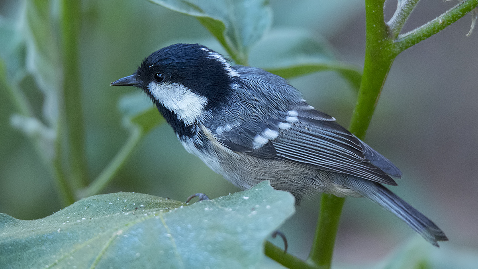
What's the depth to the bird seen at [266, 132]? 18.9cm
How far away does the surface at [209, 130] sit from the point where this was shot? 19.2cm
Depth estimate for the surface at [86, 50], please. 27.6cm
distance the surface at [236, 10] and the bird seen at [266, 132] 3.7cm
